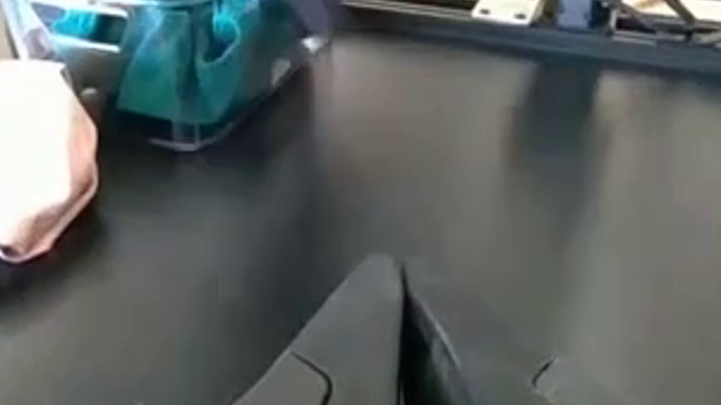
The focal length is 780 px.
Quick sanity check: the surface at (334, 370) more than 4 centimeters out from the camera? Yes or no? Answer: yes
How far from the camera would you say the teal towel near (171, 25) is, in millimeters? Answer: It's about 450 millimeters away.
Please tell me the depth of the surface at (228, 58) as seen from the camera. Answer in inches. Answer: About 18.8 inches from the camera.
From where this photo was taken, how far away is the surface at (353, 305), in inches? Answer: Looks like 3.5 inches.
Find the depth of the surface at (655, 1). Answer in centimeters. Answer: Approximately 64.6 centimeters.
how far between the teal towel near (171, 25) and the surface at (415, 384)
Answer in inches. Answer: Around 15.6 inches.
